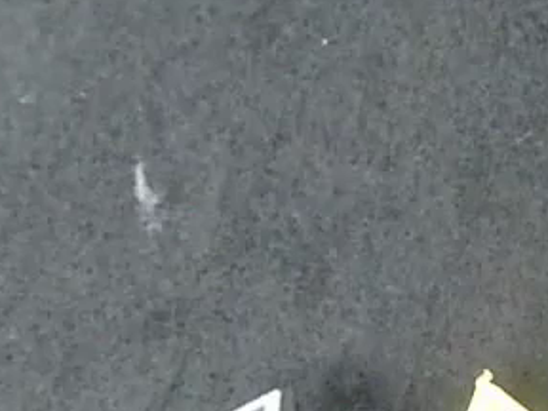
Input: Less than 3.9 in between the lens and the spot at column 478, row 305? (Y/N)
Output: N.
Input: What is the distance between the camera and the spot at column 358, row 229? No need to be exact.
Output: 15 cm.
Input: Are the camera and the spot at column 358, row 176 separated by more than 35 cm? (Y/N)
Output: N.
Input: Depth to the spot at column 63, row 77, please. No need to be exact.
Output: 17 cm.
